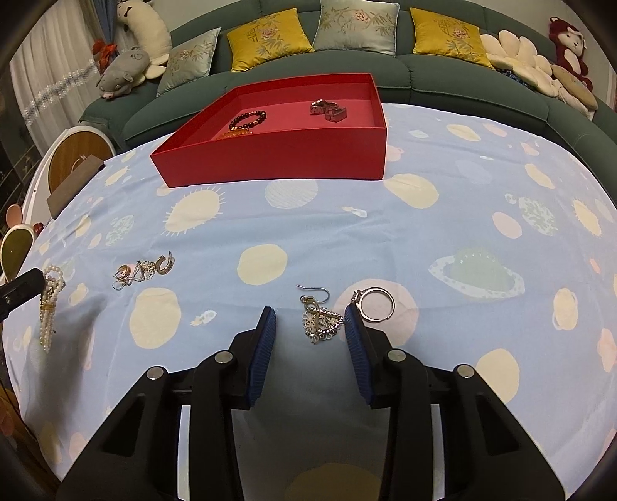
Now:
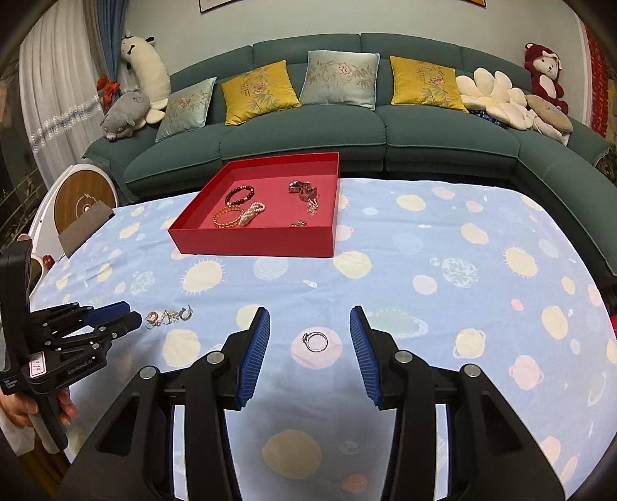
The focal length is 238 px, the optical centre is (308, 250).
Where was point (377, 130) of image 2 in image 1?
[401, 73]
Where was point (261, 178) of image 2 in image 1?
[274, 103]
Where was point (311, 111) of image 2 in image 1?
[326, 54]
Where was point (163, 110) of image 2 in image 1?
[164, 65]
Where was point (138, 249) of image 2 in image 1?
[122, 192]
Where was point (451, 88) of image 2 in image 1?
[476, 43]
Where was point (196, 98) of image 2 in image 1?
[199, 49]
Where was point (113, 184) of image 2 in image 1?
[112, 143]
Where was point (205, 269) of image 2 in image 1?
[196, 201]
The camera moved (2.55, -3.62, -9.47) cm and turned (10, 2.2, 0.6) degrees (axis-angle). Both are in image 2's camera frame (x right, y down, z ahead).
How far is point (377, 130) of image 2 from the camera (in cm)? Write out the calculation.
Match in image 1: (401, 73)
Lens distortion: too large to triangulate
Depth by eye ≈ 82.8 cm
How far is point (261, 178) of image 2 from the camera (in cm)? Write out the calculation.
Match in image 1: (274, 103)
Lens distortion: too large to triangulate
Depth by eye ≈ 49.1 cm
